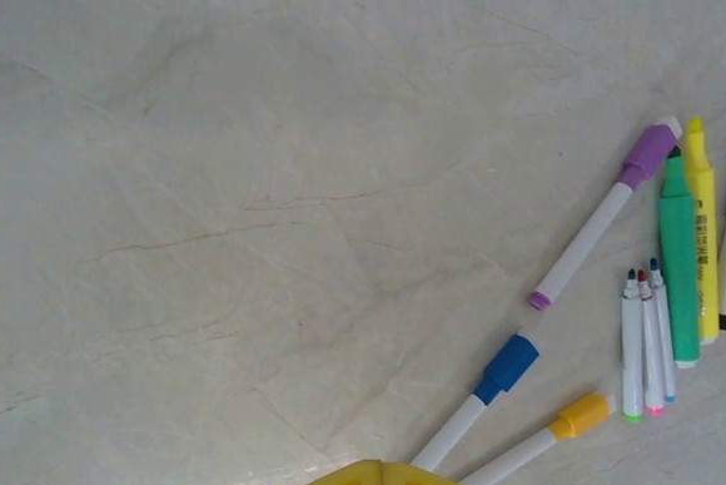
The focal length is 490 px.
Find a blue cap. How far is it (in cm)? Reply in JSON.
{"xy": [508, 364], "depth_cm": 22.4}
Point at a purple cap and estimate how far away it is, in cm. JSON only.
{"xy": [650, 153], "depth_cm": 23.2}
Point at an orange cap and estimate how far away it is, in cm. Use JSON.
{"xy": [581, 415], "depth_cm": 25.1}
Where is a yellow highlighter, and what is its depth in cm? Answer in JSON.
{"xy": [702, 226], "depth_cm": 25.3}
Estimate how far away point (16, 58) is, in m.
0.139
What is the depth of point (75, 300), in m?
0.157
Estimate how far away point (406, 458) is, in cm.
22.3
